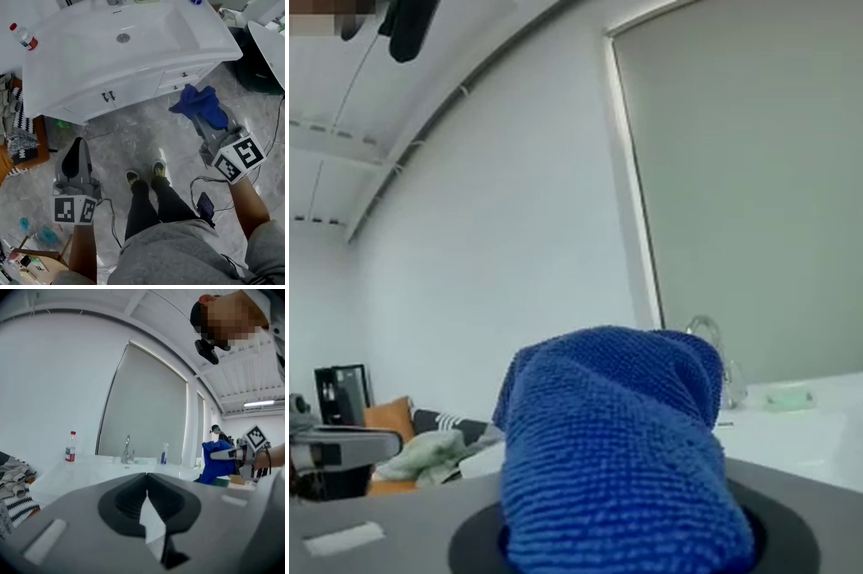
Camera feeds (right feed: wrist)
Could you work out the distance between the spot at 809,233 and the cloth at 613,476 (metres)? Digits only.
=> 0.971
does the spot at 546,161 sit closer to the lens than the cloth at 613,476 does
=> No
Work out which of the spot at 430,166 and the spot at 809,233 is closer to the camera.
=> spot at 809,233
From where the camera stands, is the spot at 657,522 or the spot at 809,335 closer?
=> spot at 657,522
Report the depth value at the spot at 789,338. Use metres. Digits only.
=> 0.688
